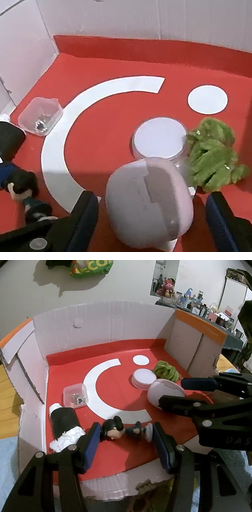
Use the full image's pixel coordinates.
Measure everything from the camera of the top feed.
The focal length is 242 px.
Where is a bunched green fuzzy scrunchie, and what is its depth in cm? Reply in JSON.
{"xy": [212, 153], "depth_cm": 12.8}
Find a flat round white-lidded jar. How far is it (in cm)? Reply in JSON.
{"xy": [160, 138], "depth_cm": 16.1}
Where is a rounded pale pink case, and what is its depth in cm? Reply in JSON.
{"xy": [148, 203], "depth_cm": 11.9}
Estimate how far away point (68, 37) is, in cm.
23.7
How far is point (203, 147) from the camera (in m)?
0.132
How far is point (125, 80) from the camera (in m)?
0.218
